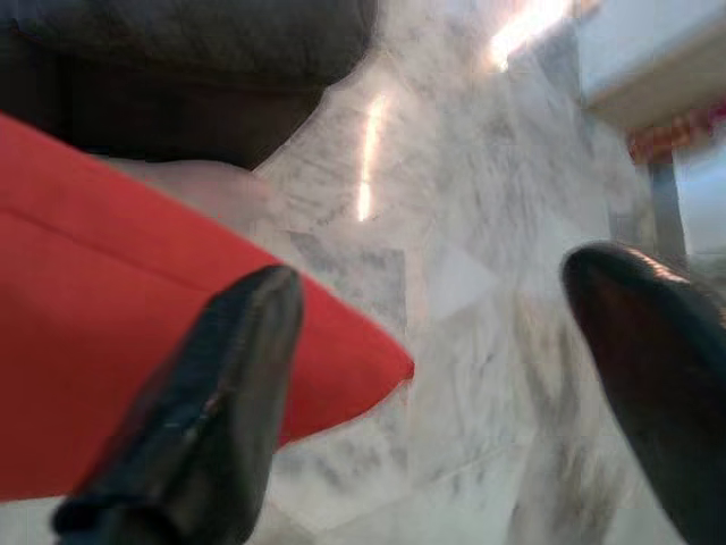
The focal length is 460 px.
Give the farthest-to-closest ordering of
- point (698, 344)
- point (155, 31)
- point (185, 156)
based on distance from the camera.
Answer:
point (185, 156)
point (155, 31)
point (698, 344)

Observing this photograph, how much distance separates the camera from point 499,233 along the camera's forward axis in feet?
3.729

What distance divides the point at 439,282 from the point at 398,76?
49.5cm

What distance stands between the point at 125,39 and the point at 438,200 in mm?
825

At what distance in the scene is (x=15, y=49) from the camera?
0.345 meters

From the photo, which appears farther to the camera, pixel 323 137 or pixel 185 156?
pixel 323 137

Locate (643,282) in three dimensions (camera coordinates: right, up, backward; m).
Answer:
(0.047, -0.003, -0.075)

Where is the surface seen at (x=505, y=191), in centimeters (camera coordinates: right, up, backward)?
(37.2, 19.8, -117.6)

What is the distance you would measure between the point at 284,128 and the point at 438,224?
0.658 meters

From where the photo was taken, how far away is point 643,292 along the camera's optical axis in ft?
0.241

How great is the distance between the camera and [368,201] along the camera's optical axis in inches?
37.50

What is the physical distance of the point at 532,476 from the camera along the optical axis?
3.430 feet

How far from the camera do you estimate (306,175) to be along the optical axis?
893mm

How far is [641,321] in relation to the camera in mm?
73

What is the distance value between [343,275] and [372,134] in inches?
13.04

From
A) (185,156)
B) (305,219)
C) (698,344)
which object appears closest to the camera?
(698,344)

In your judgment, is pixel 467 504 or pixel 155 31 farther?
pixel 467 504

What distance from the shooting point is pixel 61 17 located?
0.296 meters

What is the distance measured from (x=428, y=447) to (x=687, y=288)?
3.042 feet

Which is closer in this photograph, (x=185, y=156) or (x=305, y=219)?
(x=185, y=156)

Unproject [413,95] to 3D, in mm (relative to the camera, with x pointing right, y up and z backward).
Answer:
(120, 409, -1075)

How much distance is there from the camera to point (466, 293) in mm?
1043

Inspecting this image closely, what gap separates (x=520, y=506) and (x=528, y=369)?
1.012ft
